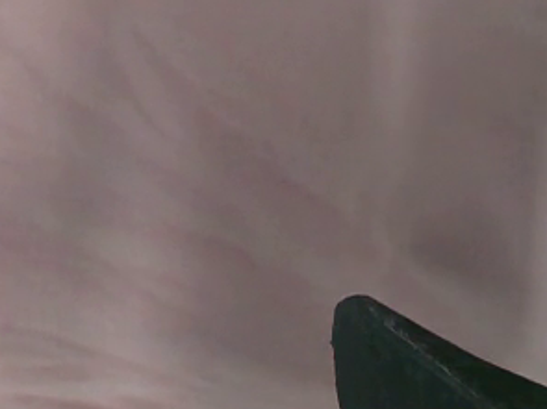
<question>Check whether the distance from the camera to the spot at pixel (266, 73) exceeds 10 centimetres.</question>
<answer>Yes</answer>
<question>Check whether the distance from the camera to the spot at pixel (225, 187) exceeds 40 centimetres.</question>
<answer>No</answer>
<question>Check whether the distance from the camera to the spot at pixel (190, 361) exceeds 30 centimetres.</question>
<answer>No</answer>
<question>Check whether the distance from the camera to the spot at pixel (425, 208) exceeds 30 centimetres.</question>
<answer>No</answer>
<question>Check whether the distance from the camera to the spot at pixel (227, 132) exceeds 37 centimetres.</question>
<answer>No</answer>
